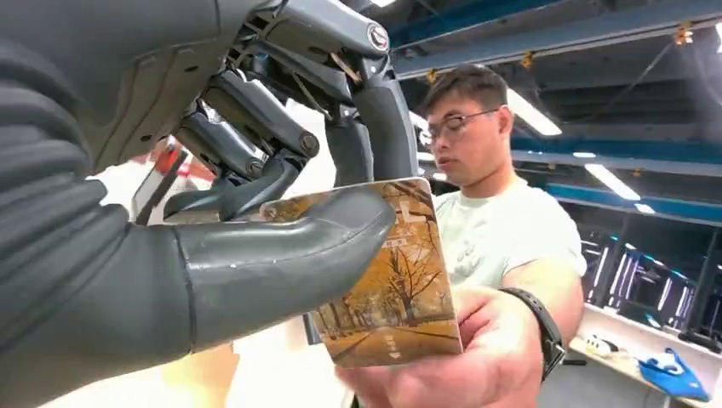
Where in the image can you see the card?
(400, 281)

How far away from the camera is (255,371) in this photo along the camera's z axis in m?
0.50
